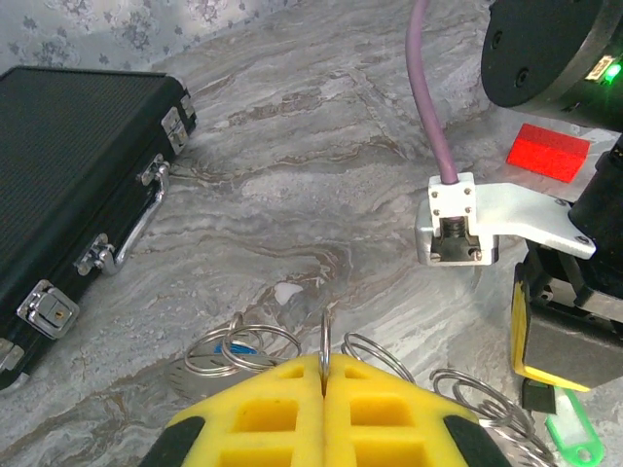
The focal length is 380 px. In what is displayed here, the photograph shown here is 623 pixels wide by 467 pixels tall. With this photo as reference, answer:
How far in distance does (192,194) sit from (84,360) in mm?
168

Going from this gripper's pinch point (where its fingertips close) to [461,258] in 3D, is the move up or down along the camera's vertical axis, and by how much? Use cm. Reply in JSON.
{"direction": "up", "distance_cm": 2.3}

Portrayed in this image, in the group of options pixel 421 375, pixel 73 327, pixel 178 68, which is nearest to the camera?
pixel 421 375

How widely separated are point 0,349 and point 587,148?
0.470 meters

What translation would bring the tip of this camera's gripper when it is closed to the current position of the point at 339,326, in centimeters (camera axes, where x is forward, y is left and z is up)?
(18.2, -1.5, -3.1)

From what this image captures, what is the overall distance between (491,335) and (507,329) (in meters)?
0.013

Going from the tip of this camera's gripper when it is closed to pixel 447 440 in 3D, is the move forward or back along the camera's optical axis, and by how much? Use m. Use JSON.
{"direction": "back", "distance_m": 0.036}

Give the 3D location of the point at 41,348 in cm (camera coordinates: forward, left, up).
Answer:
(25.5, 18.5, -7.7)

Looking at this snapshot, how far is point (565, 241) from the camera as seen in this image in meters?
0.167

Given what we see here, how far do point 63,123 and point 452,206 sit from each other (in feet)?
1.096

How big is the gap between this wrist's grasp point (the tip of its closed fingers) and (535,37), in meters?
0.127

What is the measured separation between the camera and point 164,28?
54.3cm

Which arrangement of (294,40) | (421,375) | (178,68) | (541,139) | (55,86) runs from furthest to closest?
(294,40), (178,68), (55,86), (541,139), (421,375)

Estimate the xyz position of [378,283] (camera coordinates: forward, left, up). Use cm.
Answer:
(29.6, -4.8, -3.8)

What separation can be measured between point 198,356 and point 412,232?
0.195 metres

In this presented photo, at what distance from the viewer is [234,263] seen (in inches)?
12.34

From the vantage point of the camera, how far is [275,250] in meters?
0.320

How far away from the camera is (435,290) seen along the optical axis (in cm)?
29.0

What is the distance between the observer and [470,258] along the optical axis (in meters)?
0.187

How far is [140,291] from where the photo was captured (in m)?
0.300

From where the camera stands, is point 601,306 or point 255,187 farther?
point 255,187

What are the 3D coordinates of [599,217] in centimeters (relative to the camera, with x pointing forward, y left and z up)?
(16.8, -12.6, 0.7)

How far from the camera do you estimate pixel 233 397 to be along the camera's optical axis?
70 millimetres

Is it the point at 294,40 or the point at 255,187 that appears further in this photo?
the point at 294,40

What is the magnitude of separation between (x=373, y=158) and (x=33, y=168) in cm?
29.3

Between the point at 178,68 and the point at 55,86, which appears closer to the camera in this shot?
the point at 55,86

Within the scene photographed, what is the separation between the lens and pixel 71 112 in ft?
1.113
